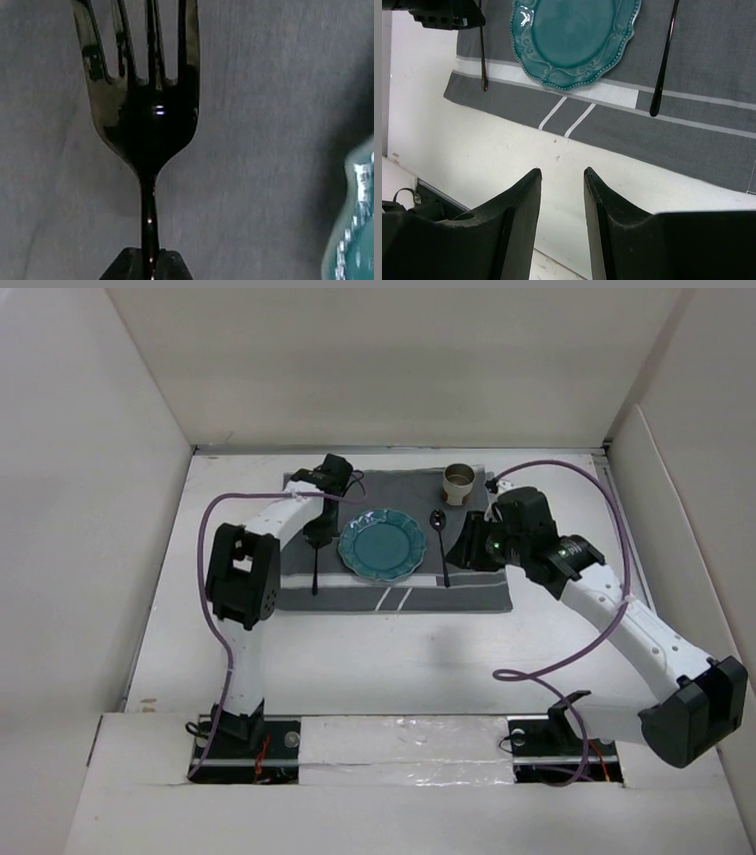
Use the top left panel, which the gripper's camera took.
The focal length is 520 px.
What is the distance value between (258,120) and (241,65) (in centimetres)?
1.7

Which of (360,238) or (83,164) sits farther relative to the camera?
(83,164)

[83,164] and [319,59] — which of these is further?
[83,164]

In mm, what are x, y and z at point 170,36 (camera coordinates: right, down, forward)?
(-5, -28, 143)

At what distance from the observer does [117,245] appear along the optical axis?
0.591ft

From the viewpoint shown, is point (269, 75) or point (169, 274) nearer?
point (169, 274)

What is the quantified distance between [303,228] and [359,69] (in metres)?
0.05

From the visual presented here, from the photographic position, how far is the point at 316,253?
16.7 cm

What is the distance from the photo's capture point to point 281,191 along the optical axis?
0.16 m

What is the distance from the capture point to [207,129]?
0.16 meters

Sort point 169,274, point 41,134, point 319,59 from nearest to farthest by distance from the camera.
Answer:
1. point 169,274
2. point 319,59
3. point 41,134

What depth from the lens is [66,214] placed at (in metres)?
0.18

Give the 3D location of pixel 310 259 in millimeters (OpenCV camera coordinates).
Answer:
(41, 40, 168)

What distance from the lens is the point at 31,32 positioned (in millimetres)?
156

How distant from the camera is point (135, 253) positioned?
0.446ft

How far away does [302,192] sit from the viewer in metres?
0.16

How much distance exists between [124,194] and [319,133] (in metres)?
0.07

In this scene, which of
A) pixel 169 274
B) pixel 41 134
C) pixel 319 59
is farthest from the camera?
pixel 41 134

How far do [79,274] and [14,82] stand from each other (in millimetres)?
74

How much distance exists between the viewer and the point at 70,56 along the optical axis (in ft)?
0.51

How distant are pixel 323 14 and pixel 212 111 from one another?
0.130ft

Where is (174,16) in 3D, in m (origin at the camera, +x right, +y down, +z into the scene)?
(-0.003, -0.033, 0.142)
